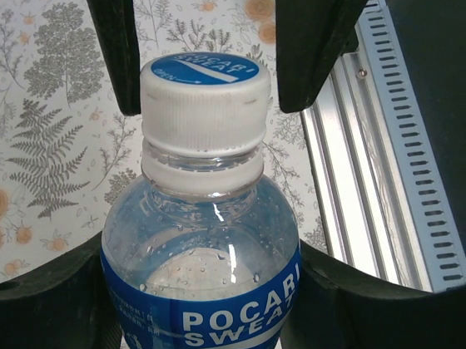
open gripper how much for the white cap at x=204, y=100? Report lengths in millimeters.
Just about 27 mm.

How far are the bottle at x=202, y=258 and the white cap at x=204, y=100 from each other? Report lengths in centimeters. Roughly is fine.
About 4 cm, straight-line.

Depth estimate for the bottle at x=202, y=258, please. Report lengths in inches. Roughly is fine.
It's about 3 in away.

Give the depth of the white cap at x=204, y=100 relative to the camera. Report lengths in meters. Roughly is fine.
Looks like 0.06 m.

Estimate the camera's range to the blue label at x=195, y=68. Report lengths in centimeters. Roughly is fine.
Close to 7 cm.

